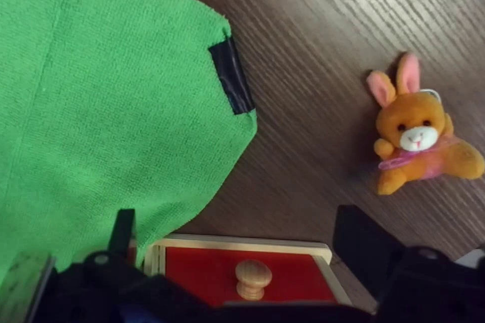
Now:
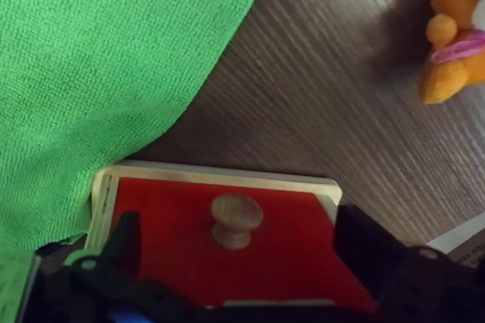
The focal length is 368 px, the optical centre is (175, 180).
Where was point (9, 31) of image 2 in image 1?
[93, 154]
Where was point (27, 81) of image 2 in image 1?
[102, 184]
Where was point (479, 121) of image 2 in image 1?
[429, 199]
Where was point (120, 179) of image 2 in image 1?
[166, 248]
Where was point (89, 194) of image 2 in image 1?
[142, 261]
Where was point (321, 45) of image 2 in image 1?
[306, 154]
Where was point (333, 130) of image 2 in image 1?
[321, 208]
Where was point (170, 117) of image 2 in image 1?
[202, 204]
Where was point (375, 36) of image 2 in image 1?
[343, 147]
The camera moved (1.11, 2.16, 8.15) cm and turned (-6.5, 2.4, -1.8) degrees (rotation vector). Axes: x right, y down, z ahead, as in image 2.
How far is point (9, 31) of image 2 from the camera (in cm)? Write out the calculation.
In image 1: (93, 154)
Lens distortion: small
With the camera's turn undone = (93, 154) rotated by (6.5, -2.4, 1.8) degrees = (77, 108)
Disparity in y = 108 - 31 = 77 px
Pixels from centre = 108 - 180 = -72 px
Depth = (focal length * move down - pixels from centre * move ahead) / disparity = (368 * 2.16 - (-72) * 8.15) / 77 = (794.88 - (-586.8)) / 77 = 1381.68 / 77 = 17.9 cm
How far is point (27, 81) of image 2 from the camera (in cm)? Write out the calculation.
In image 1: (102, 184)
Lens distortion: small
With the camera's turn undone = (102, 184) rotated by (6.5, -2.4, 1.8) degrees = (86, 139)
Disparity in x = 86 - 27 = 59 px
Pixels from centre = 86 - 175 = -89 px
Depth = (focal length * move right - pixels from centre * move ahead) / disparity = (368 * 1.11 - (-89) * 8.15) / 59 = (408.48 - (-725.35)) / 59 = 1133.83 / 59 = 19.2 cm
